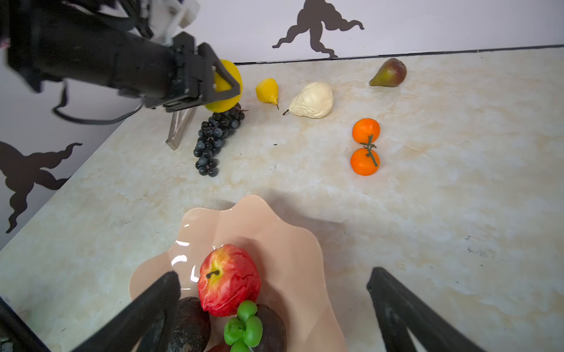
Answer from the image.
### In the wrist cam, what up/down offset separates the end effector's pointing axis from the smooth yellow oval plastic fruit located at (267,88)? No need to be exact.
up: 34 mm

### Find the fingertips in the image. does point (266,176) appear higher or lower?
higher

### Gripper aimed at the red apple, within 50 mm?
no

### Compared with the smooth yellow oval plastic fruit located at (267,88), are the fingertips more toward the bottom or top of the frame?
bottom

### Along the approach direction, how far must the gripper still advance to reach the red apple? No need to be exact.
about 77 mm

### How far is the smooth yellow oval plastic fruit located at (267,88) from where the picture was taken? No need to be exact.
about 452 mm

